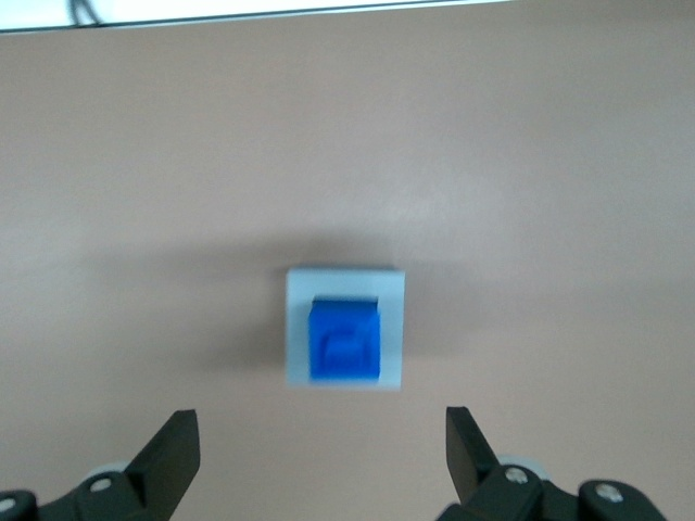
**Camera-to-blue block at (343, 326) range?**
294 millimetres

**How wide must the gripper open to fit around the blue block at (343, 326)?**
49 millimetres

